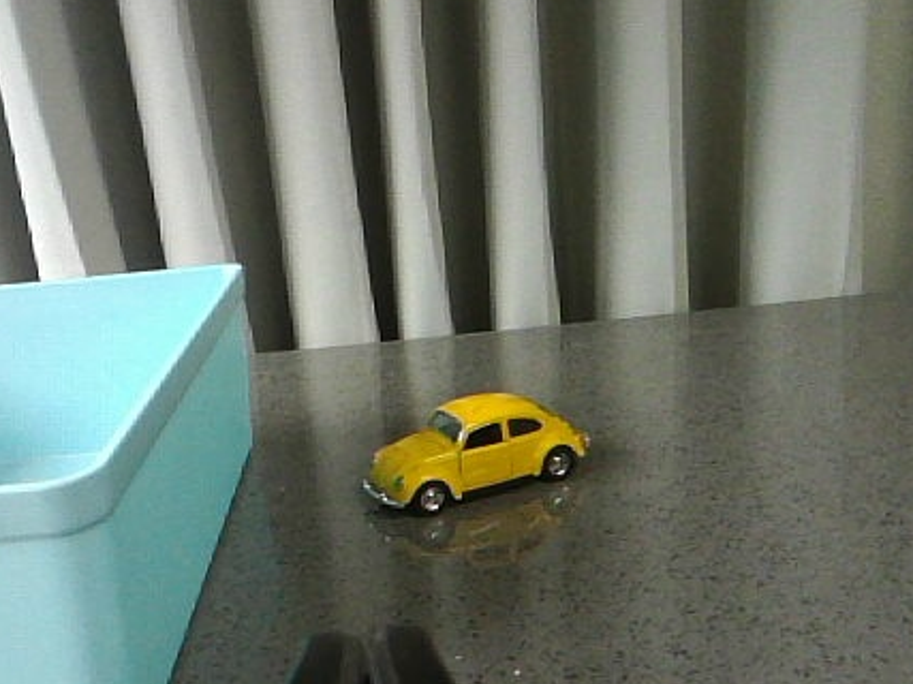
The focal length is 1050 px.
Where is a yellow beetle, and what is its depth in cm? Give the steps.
Location: (480, 441)
Opposite edges: (369, 476), (567, 422)
Apparent size = √((567 - 369)² + (476 - 422)²) = 205 px
Actual size ≈ 10.0 cm
Distance = focal length × actual size / apparent size = 1050 × 10.0 / 205 = 51.2 cm
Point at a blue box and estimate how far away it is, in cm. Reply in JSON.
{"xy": [18, 576], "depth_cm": 29.0}
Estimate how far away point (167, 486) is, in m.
0.373
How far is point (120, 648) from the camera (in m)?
0.310
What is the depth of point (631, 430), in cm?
56.3
